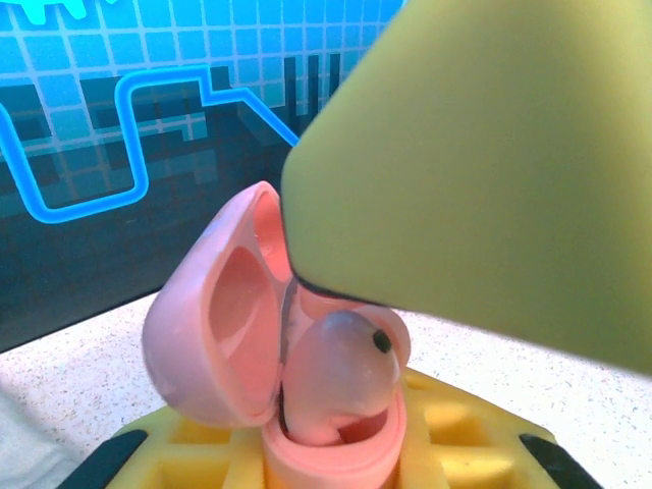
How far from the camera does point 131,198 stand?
0.50 meters

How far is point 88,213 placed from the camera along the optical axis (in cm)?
47.5

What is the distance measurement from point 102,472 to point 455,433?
5.5 centimetres

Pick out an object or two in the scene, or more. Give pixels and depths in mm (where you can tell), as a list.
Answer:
- salmon-pink plastic charging case (219, 331)
- salmon-pink bean-shaped earbud (341, 372): 46 mm

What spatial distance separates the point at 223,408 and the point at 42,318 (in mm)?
567

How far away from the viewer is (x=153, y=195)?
51.8 centimetres

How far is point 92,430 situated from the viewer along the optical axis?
1.290 ft

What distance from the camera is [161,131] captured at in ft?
1.61

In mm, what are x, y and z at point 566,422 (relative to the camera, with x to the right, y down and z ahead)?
(256, 189, 416)

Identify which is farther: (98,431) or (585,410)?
(585,410)

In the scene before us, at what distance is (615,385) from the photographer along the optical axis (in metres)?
0.46

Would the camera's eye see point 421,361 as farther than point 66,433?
Yes

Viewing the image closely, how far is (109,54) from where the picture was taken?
422 millimetres

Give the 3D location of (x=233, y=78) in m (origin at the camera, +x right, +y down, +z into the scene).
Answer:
(-0.122, -0.219, 0.523)

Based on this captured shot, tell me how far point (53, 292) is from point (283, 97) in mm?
403

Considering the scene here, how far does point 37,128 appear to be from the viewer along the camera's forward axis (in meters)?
0.41

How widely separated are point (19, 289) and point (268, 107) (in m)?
0.39

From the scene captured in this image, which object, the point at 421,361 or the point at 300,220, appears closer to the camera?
the point at 300,220
